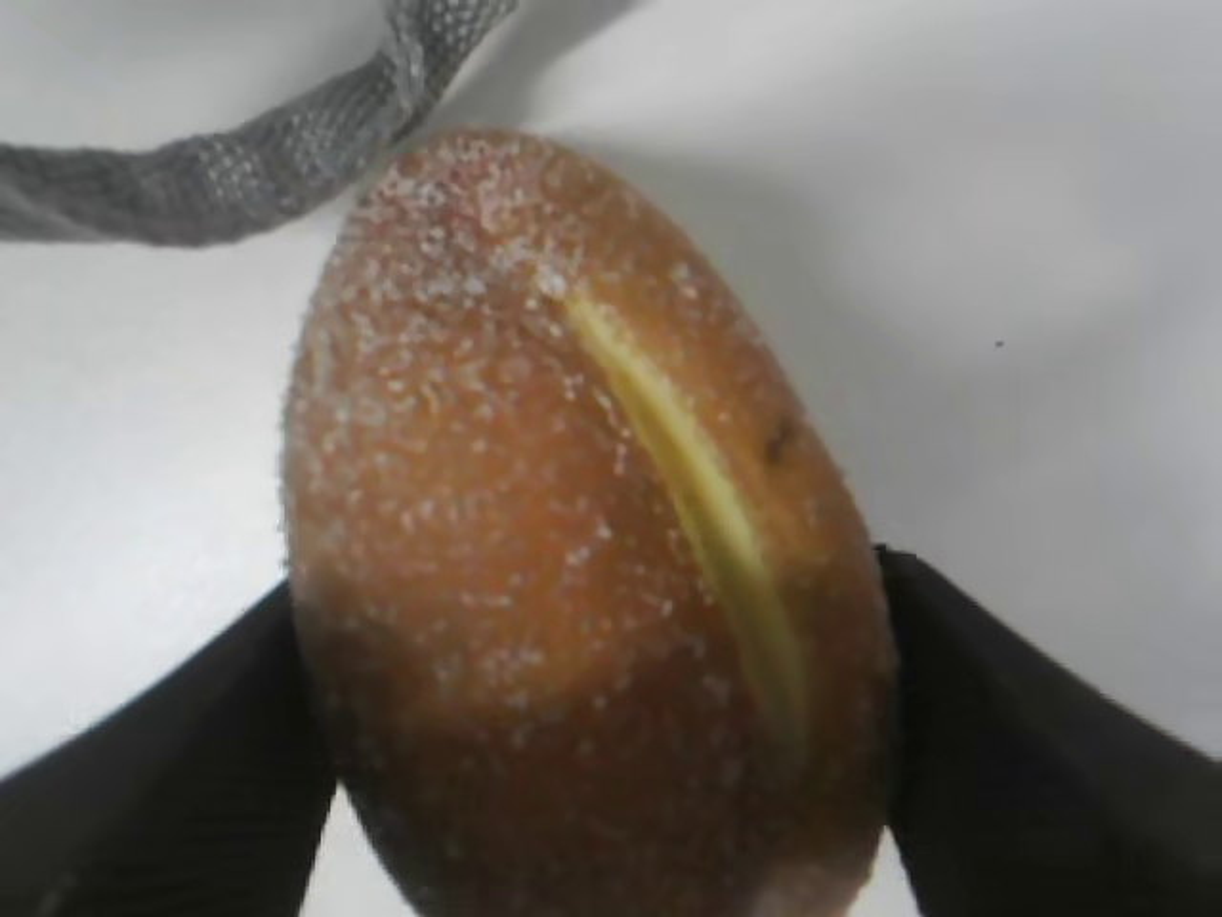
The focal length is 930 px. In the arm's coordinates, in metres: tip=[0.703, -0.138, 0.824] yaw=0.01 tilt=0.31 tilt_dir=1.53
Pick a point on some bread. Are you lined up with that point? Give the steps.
Bread: pixel (573, 535)
Going straight down, the gripper lands at: (606, 620)
Error right in the image ~ -0.005 m
Error up in the image ~ 0.019 m
Image right, in the arm's axes = (cos(yaw), sin(yaw)) = (cos(0.01), sin(0.01)) = (1.000, 0.010)
Image up, in the arm's axes = (-sin(yaw), cos(yaw)) = (-0.010, 1.000)
Move = error right * image right + error up * image up = -0.005 * (1.000, 0.010) + 0.019 * (-0.010, 1.000) = (-0.005, 0.019) m
New position = tip + move = (0.703, -0.138) + (-0.005, 0.019) = (0.698, -0.119) m
Distance to move = sqrt((-0.005)**2 + 0.019**2) = 0.01965 m
Lined up (within 0.02 m)? 0.01965 < 0.02, so yes
